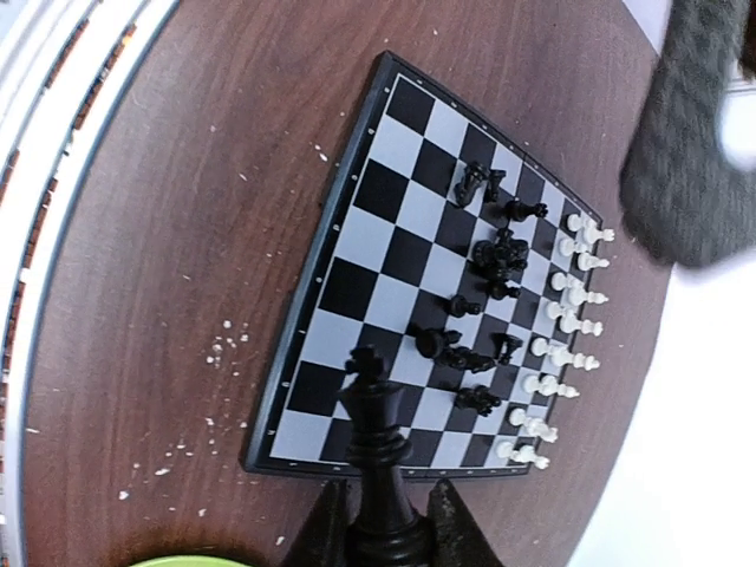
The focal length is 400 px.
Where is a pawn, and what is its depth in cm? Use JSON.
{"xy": [461, 307], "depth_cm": 27.2}
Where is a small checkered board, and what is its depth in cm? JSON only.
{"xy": [386, 262], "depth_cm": 24.7}
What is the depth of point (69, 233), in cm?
16.6
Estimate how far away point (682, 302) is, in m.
0.53
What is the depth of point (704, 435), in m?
0.43
